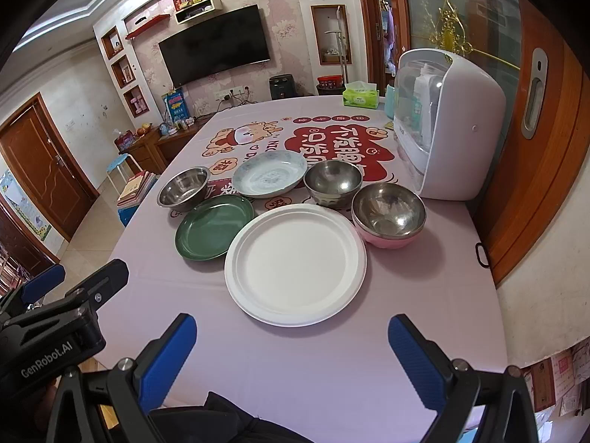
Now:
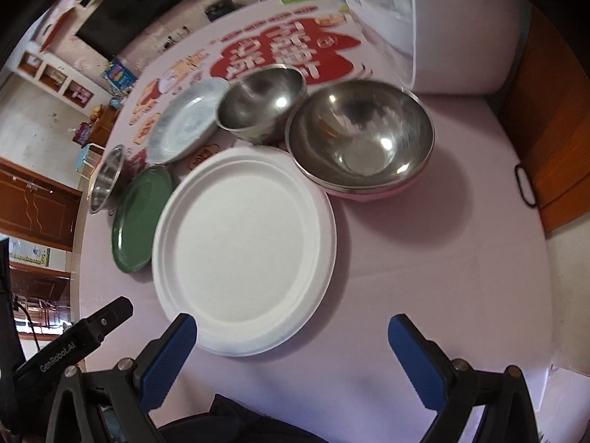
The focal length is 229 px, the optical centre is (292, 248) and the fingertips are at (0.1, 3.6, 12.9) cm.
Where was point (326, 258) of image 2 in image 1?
[358, 278]
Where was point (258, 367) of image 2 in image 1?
[296, 340]
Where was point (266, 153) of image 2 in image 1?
[330, 212]
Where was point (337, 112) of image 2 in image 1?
[379, 198]
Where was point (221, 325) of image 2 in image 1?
[277, 307]
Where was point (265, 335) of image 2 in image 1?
[309, 315]
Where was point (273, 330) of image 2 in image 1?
[316, 313]
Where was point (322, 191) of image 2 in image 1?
[362, 240]
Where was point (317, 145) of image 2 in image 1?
[365, 213]
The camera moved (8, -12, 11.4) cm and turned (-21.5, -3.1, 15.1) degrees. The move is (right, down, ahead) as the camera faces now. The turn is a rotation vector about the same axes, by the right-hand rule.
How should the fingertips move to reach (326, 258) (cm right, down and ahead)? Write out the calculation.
Match in image 1: (358, 278)
Lens distortion: small
Without the rotation = (358, 278) rotated by (21.5, 3.1, -15.1) degrees = (368, 170)
Disparity in y = 170 - 258 = -88 px
Pixels from centre = 170 - 248 = -78 px
Depth = (focal length * move down - pixels from centre * move ahead) / disparity = (229 * (-12) - (-78) * 11.4) / (-88) = (-2748 - (-889.2)) / (-88) = -1858.8 / (-88) = 21.1 cm
Right of the camera = (x - centre x) * depth / focal length = (326 - 292) * 21.1 / 229 = 3.1 cm
Down from the camera = (y - centre y) * depth / focal length = (258 - 248) * 21.1 / 229 = 0.9 cm
Offset = (right, down, depth) - fingertips = (3.1, 0.9, 21.1) - (0.1, 3.6, 12.9) = (3.0, -2.7, 8.2) cm
Between the fingers? no
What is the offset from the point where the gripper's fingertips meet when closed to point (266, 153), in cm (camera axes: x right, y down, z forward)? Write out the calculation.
Match in image 1: (330, 212)
Lens distortion: small
Without the rotation = (330, 212) rotated by (21.5, 3.1, -15.1) degrees = (325, 101)
Disparity in x = 325 - 266 = 59 px
Pixels from centre = 325 - 292 = 33 px
Depth = (focal length * move right - pixels from centre * move ahead) / disparity = (229 * 8 - 33 * 11.4) / 59 = (1832 - 376.2) / 59 = 1455.8 / 59 = 24.7 cm
Right of the camera ≈ -3.0 cm
Down from the camera ≈ -10.9 cm
Offset = (right, down, depth) - fingertips = (-3.0, -10.9, 24.7) - (0.1, 3.6, 12.9) = (-3.1, -14.5, 11.8) cm
Between the fingers? no
